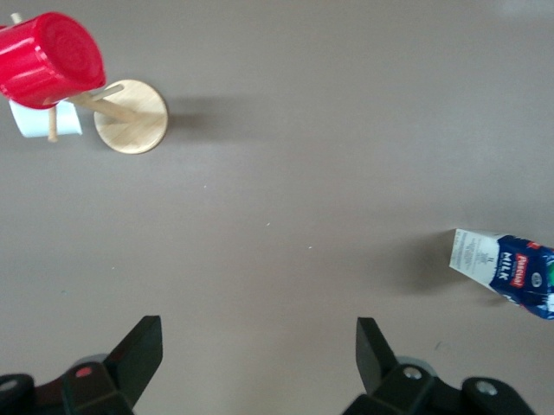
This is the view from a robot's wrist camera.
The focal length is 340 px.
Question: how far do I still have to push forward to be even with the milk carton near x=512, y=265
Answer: 29.1 cm.

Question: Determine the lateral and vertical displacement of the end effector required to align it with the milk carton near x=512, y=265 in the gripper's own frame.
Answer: 33.0 cm right, then 3.9 cm down.

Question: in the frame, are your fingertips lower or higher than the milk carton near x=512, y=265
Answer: Lower.

